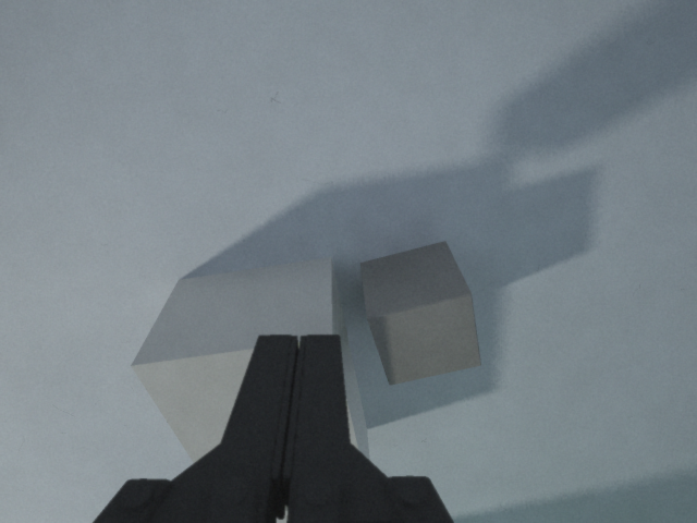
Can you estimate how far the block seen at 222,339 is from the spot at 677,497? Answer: roughly 31.2 cm
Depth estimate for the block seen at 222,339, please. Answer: roughly 11.6 cm
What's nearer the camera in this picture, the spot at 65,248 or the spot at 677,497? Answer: the spot at 65,248
